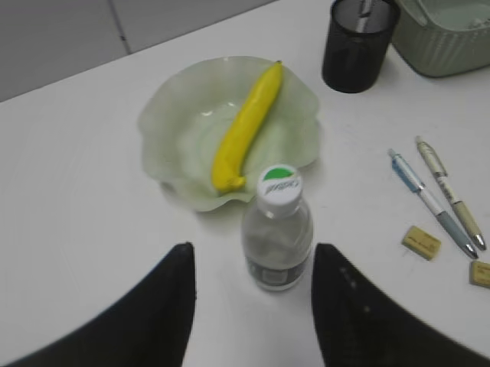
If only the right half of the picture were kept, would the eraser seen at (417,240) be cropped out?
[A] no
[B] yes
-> A
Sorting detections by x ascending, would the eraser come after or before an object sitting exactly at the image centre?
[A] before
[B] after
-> B
